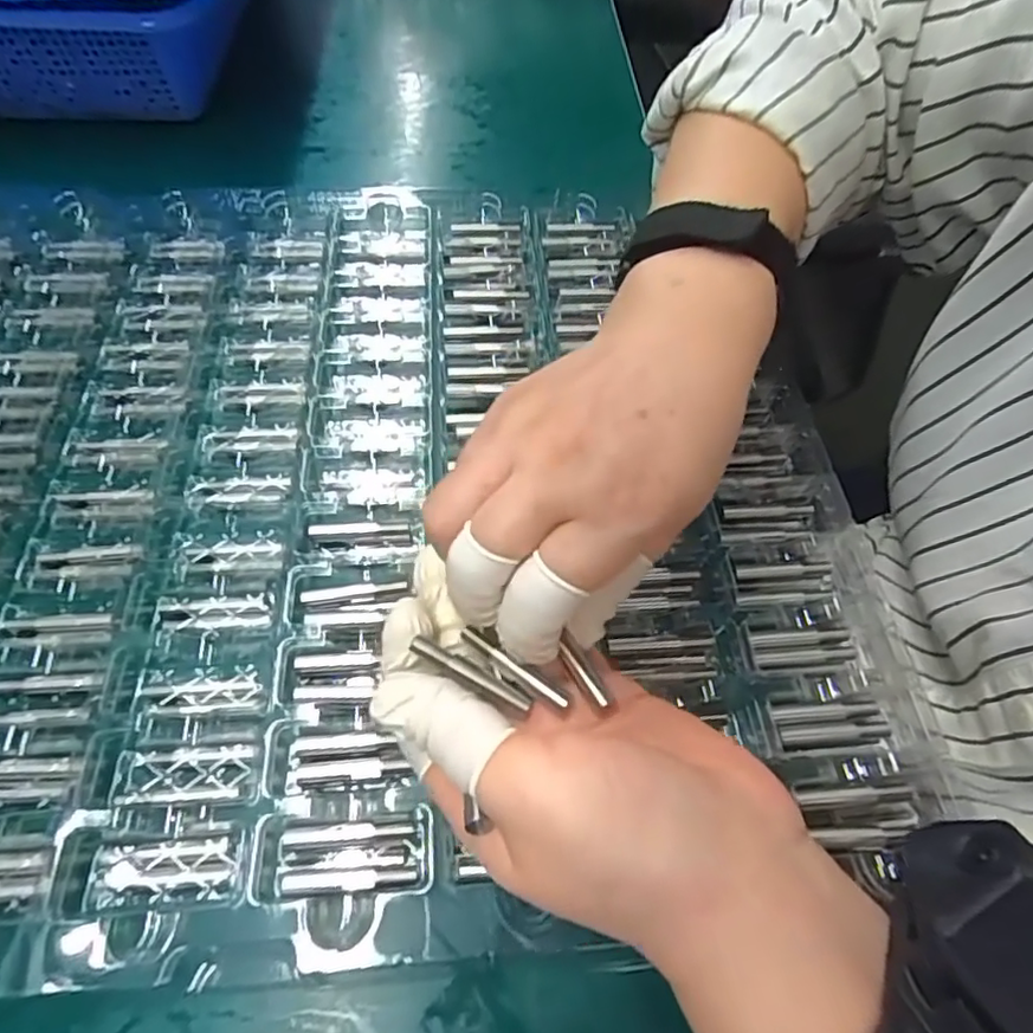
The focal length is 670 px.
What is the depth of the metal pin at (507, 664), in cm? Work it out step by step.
Edges: (462, 632), (566, 709)
Real size ≈ 4.2 cm
Size in pixels = √((566 - 462)² + (709 - 632)²) = 129 px
Distance from the camera = focal length · real size / size in pixels = 670 · 4.2 / 129 = 21.8 cm
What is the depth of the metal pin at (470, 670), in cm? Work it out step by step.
Edges: (412, 641), (530, 709)
Real size ≈ 4.4 cm
Size in pixels = √((530 - 412)² + (709 - 641)²) = 136 px
Distance from the camera = focal length · real size / size in pixels = 670 · 4.4 / 136 = 21.7 cm
